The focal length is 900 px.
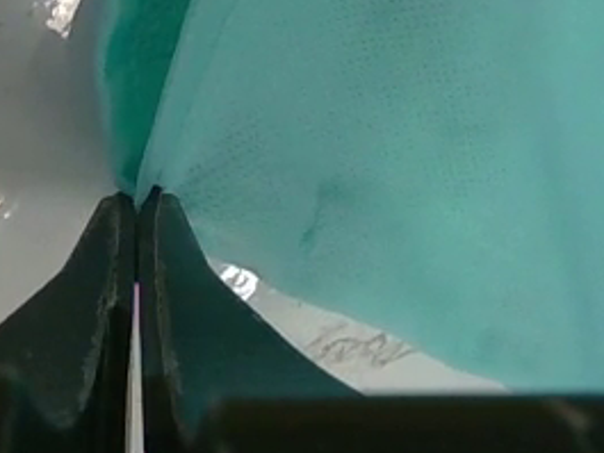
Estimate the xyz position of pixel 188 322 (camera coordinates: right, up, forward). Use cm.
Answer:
(-1.2, -1.0, 9.3)

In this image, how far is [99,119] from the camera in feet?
0.492

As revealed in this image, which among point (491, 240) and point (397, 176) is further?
point (491, 240)

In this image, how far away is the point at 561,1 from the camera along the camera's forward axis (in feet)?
0.594

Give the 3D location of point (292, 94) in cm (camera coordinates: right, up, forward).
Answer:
(-0.2, 2.4, 16.4)

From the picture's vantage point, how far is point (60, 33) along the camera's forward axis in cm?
13.9

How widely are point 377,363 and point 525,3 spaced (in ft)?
0.281

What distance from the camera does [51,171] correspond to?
151mm

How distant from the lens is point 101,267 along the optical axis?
0.353 feet

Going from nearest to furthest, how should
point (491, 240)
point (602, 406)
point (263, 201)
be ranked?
point (602, 406)
point (263, 201)
point (491, 240)

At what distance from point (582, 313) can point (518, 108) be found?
0.209ft

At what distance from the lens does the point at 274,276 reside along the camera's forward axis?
0.184 meters

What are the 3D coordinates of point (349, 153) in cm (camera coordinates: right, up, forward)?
(0.9, 1.4, 17.6)

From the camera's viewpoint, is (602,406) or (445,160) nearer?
(602,406)

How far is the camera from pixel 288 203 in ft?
0.575

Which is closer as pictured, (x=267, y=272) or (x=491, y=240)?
(x=267, y=272)

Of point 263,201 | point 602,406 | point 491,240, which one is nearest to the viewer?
point 602,406

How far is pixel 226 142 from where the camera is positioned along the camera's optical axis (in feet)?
0.534

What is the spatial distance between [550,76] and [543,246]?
0.042 metres

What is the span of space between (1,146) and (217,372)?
80 mm

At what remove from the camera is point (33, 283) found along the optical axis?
0.527 ft
